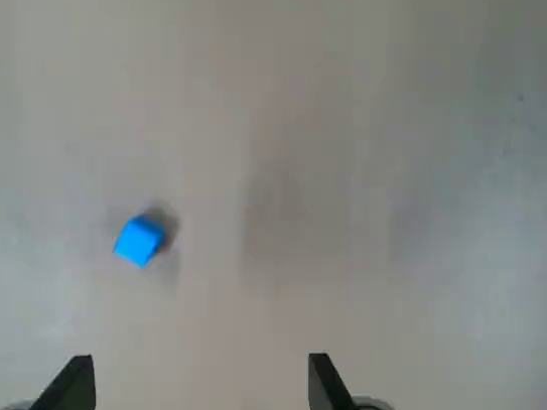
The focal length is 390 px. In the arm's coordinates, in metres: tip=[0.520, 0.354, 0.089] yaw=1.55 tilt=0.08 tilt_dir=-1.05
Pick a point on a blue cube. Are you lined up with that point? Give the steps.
Blue cube: pixel (140, 240)
Spot straight below the gripper: (221, 290)
Gap right in the image ≈ -0.043 m
Gap up in the image ≈ 0.034 m
Image right, in the arm's axes = (cos(yaw), sin(yaw)) = (cos(1.55), sin(1.55)) = (0.021, 1.000)
Image up, in the arm's axes = (-sin(yaw), cos(yaw)) = (-1.000, 0.021)
Move = gap right × image right + gap up × image up = -0.043 × (0.021, 1.000) + 0.034 × (-1.000, 0.021) = (-0.035, -0.042) m
New position = tip + move = (0.520, 0.354) + (-0.035, -0.042) = (0.485, 0.312) m
Distance to move = √((-0.035)² + (-0.042)²) = 0.055 m
Lined up (within 0.02 m)? 0.055 ≥ 0.02, so no
